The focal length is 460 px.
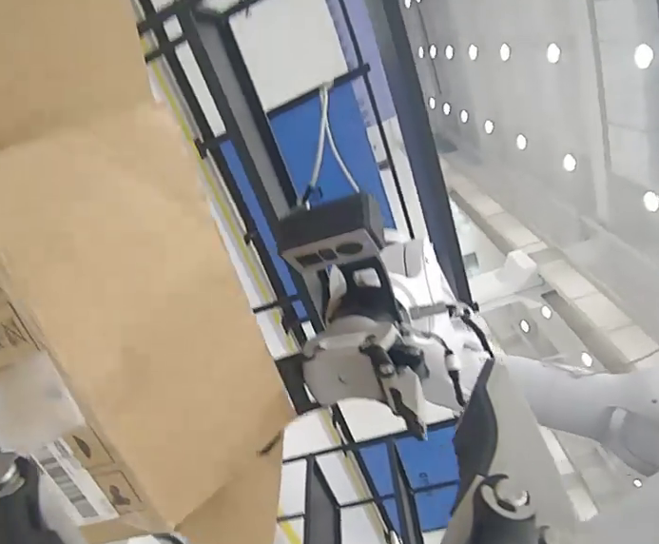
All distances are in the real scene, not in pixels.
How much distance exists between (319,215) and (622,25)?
17.960 ft

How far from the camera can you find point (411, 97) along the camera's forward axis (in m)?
0.940

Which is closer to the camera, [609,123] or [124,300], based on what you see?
[124,300]

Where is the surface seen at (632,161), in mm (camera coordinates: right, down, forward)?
(3025, -1091, 5110)

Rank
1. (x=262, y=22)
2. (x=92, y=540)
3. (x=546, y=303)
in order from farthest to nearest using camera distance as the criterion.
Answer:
(x=546, y=303) → (x=262, y=22) → (x=92, y=540)

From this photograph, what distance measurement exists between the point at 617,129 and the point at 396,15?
5.167 meters

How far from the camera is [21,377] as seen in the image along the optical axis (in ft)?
0.715

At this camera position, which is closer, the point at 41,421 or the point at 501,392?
the point at 501,392

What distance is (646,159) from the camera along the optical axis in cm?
495.0

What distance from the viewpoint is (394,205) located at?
133.42 inches

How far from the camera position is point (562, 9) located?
16.767 ft

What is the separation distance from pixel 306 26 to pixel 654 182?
4.062m

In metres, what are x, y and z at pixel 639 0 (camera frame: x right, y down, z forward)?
(2.640, -2.309, 4.443)

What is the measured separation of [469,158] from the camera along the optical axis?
22.345 ft

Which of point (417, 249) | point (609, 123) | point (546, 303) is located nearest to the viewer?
point (417, 249)

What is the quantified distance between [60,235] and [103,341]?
63 millimetres

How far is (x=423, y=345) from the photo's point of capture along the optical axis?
366mm

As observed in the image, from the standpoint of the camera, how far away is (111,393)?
238 millimetres

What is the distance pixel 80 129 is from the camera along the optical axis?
11.50 inches

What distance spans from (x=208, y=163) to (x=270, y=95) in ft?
2.034

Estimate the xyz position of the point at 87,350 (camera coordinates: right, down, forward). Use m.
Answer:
(-0.132, 0.041, 0.231)

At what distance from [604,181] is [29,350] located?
20.553 ft

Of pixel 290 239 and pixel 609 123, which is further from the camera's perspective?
pixel 609 123
